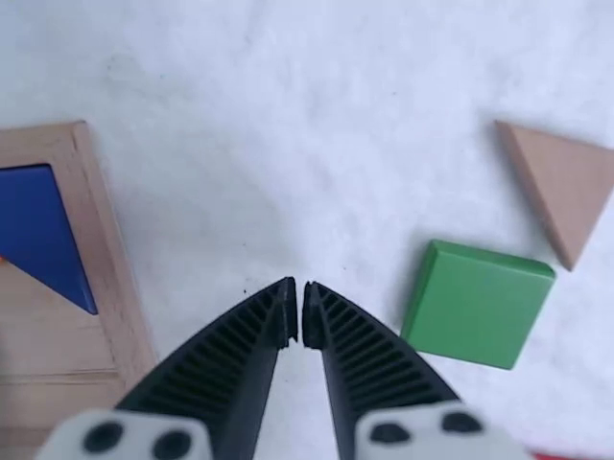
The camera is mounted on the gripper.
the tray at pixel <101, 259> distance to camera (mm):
128
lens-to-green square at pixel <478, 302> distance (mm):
127
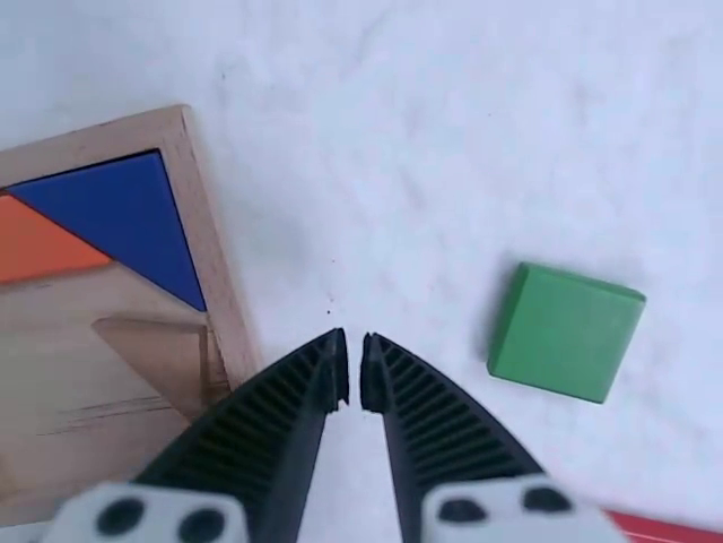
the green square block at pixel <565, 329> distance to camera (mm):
149
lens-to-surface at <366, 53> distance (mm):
140
